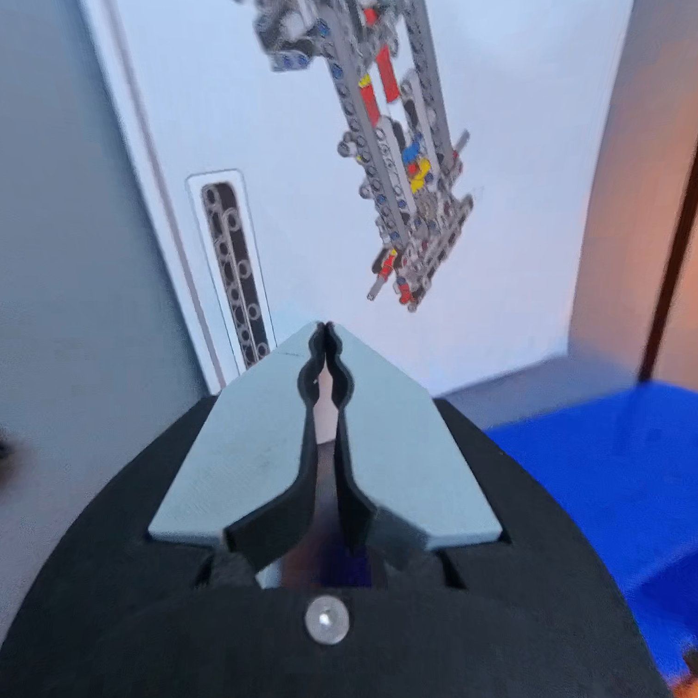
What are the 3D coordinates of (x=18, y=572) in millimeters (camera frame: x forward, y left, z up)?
(134, 130, -87)

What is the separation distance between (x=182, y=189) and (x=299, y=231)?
0.133 feet

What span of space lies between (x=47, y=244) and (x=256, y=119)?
0.239 feet

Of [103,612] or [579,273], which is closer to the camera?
[103,612]

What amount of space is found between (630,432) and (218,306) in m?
0.24

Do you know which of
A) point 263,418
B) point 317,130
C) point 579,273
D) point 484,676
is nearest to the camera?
point 484,676

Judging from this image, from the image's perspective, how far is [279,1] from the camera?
109 millimetres

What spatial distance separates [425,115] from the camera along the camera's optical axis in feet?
0.47

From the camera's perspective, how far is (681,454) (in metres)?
0.21

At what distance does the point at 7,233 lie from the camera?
100 millimetres

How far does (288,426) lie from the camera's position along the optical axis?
0.279 feet

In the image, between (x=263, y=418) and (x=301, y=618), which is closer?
(x=301, y=618)

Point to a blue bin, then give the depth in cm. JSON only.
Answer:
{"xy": [632, 471], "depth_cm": 19.4}

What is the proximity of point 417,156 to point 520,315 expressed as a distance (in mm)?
105

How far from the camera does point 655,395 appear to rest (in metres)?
0.28

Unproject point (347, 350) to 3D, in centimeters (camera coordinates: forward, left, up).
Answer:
(11.6, 0.1, -0.1)

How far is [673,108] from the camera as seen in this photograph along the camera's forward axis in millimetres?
202

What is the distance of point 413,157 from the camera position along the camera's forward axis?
14.5 centimetres
